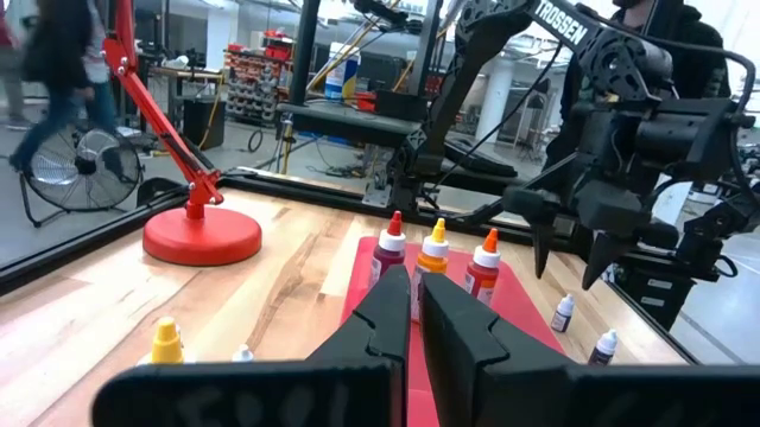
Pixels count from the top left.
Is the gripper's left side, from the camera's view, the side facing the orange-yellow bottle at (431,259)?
no
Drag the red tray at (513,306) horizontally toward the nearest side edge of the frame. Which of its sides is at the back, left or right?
left
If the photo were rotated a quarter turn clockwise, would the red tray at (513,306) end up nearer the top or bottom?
bottom
